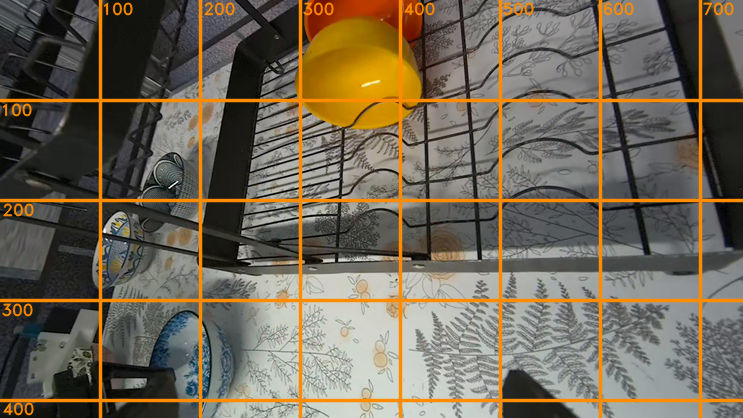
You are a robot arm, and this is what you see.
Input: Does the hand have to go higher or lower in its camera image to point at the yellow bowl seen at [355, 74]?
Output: Should be up.
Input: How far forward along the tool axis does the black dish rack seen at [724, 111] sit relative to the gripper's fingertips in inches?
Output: Approx. 4.2 in.
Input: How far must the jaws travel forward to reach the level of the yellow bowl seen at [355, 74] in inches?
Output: 10.4 in.
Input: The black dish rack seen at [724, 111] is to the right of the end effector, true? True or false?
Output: True
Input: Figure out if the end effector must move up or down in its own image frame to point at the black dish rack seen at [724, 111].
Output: Go up to aim at the black dish rack seen at [724, 111].
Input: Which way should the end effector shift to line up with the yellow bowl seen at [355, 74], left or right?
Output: That's right.
